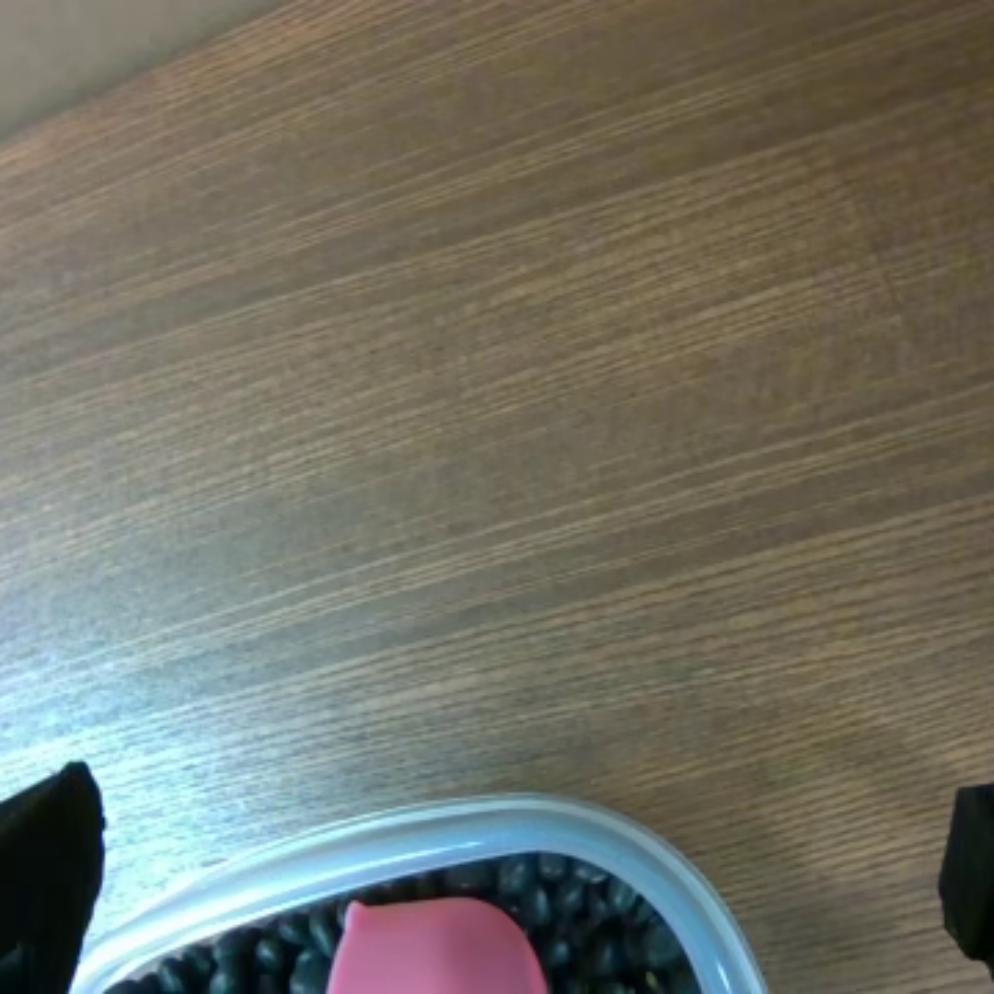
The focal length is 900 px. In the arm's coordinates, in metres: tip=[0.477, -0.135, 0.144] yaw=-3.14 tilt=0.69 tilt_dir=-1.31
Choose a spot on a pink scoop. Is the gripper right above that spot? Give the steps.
Pink scoop: at (426, 948)
Where the gripper would land: (659, 755)
Offset right in the picture: about -0.043 m
Offset up in the picture: about -0.036 m
Picture right, in the arm's axes = (cos(yaw), sin(yaw)) = (cos(-3.14), sin(-3.14)) = (-1.000, -0.002)
Picture up, in the arm's axes = (-sin(yaw), cos(yaw)) = (0.002, -1.000)
Move = offset right * picture right + offset up * picture up = -0.043 * (-1.000, -0.002) + (-0.036) * (0.002, -1.000) = (0.043, 0.036) m
Target = tip + move = (0.477, -0.135) + (0.043, 0.036) = (0.520, -0.099) m
Length of the move = sqrt(0.043^2 + 0.036^2) = 0.056 m
Lined up (within 0.02 m)? 0.056 >= 0.02, so no
